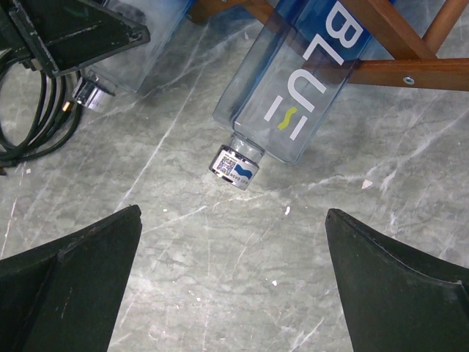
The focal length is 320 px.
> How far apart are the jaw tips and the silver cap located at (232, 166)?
Estimated at 3.3 in.
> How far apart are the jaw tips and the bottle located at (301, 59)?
Estimated at 4.7 in.
